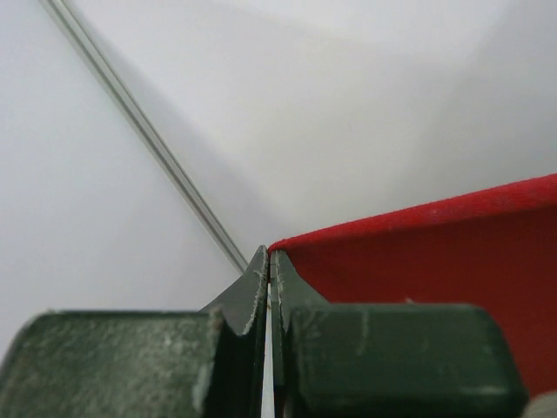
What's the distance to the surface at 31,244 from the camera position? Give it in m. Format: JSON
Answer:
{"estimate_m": 0.481}
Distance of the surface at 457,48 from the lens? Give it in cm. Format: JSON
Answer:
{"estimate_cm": 65.9}
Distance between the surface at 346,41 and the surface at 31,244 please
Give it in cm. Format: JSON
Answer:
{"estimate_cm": 63.1}
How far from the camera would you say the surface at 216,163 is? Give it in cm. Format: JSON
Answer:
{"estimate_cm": 77.5}
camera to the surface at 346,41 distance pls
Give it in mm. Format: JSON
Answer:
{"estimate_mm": 649}
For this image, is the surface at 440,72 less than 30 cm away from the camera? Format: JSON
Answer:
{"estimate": false}
